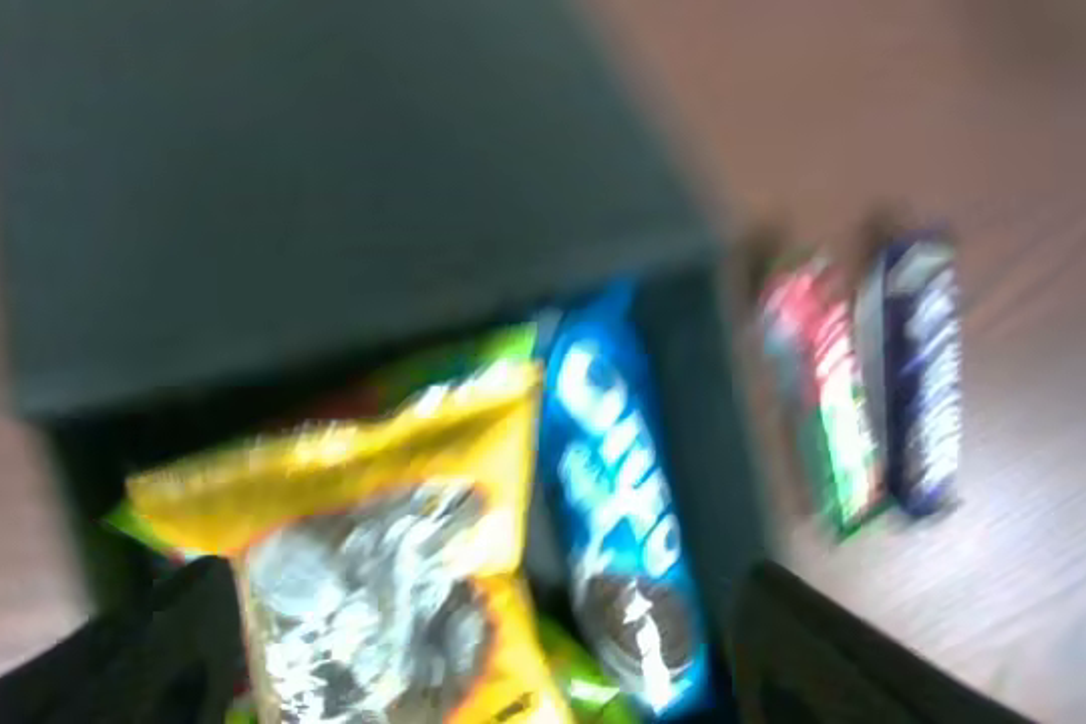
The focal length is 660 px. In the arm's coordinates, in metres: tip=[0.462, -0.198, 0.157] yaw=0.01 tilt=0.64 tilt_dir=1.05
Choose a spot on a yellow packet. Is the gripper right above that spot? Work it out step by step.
Yellow packet: at (375, 584)
Where the gripper would land: (358, 507)
Error right in the image ≈ 0.007 m
Error up in the image ≈ -0.023 m
Image right, in the arm's axes = (cos(yaw), sin(yaw)) = (cos(0.01), sin(0.01)) = (1.000, 0.010)
Image up, in the arm's axes = (-sin(yaw), cos(yaw)) = (-0.010, 1.000)
Move = error right × image right + error up × image up = 0.007 × (1.000, 0.010) + (-0.023) × (-0.010, 1.000) = (0.007, -0.023) m
Goal = tip + move = (0.462, -0.198) + (0.007, -0.023) = (0.469, -0.221) m
Length of the move = √(0.007² + (-0.023)²) = 0.024 m
Lined up (within 0.02 m)? 0.024 ≥ 0.02, so no
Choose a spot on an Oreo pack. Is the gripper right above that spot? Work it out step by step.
Oreo pack: at (624, 501)
Where the gripper would land: (358, 507)
Error right in the image ≈ 0.102 m
Error up in the image ≈ -0.005 m
Image right, in the arm's axes = (cos(yaw), sin(yaw)) = (cos(0.01), sin(0.01)) = (1.000, 0.010)
Image up, in the arm's axes = (-sin(yaw), cos(yaw)) = (-0.010, 1.000)
Move = error right × image right + error up × image up = 0.102 × (1.000, 0.010) + (-0.005) × (-0.010, 1.000) = (0.102, -0.004) m
Goal = tip + move = (0.462, -0.198) + (0.102, -0.004) = (0.564, -0.202) m
Length of the move = √(0.102² + (-0.004)²) = 0.102 m
Lined up (within 0.02 m)? 0.102 ≥ 0.02, so no
